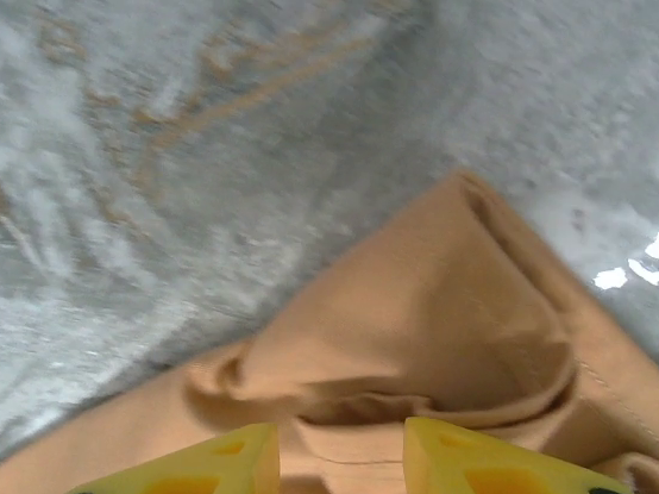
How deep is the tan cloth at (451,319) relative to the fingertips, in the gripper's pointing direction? 2.0 cm
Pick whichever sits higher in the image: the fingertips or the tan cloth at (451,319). the tan cloth at (451,319)
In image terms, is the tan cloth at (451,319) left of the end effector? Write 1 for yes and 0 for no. 0
